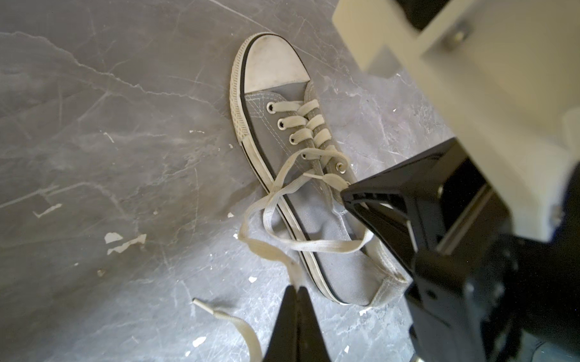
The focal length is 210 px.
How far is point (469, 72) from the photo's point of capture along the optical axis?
6.0 centimetres

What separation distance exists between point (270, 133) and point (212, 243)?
3.99 inches

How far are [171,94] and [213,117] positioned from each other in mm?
37

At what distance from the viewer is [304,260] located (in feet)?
0.665

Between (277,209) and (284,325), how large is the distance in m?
0.133

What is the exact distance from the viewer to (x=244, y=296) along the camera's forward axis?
185 mm

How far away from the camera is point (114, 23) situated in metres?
0.177

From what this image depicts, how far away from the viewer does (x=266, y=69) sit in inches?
7.30

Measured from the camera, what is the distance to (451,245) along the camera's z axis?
0.059 m

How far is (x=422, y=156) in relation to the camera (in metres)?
0.107

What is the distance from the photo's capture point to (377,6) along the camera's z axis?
6.4cm

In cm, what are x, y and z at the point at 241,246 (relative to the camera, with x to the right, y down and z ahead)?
(-4.3, 5.4, 19.0)

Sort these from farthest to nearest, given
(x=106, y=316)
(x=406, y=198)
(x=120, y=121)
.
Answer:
(x=120, y=121)
(x=106, y=316)
(x=406, y=198)

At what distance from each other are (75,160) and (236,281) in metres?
0.144

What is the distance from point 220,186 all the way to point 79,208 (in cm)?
9.4

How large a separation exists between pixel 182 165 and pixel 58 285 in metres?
0.102

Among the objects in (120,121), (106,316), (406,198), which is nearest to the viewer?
(406,198)

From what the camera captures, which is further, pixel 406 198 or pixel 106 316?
pixel 106 316

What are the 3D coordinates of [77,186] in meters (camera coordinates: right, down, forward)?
(-0.146, 0.004, 0.150)

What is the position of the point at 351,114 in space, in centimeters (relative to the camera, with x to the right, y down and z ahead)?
(8.2, -8.3, 28.1)

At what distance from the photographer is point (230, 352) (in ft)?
0.566

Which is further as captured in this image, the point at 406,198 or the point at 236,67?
the point at 236,67

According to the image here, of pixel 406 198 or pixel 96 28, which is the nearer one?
pixel 406 198
